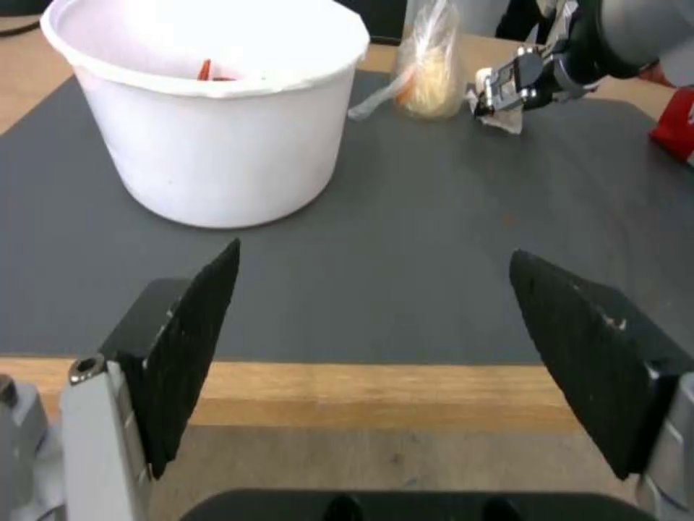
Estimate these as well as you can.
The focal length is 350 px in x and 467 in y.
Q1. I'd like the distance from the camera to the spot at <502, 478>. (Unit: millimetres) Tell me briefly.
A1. I'd estimate 968 millimeters.

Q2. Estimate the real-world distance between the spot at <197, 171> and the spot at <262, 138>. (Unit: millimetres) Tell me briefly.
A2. 47 millimeters

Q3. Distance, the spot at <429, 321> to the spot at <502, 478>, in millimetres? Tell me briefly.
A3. They're about 930 millimeters apart.

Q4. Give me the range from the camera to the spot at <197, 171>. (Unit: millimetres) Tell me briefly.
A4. Looks like 228 millimeters.

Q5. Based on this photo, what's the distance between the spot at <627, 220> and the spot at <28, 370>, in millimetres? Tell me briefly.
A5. Just about 475 millimeters.

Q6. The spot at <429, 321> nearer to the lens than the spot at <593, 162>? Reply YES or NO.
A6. YES.

